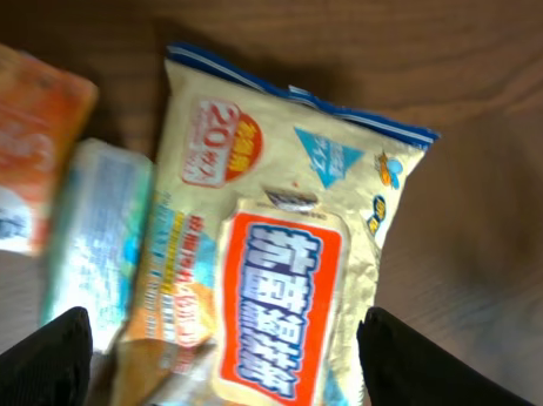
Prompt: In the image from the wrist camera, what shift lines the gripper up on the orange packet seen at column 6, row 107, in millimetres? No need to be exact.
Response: 77 mm to the left, 41 mm up

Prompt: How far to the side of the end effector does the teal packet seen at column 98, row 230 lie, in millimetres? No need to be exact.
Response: 49 mm to the left

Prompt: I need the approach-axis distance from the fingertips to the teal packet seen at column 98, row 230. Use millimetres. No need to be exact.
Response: 60 mm

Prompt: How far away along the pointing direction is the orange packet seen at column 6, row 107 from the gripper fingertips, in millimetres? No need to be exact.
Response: 65 mm

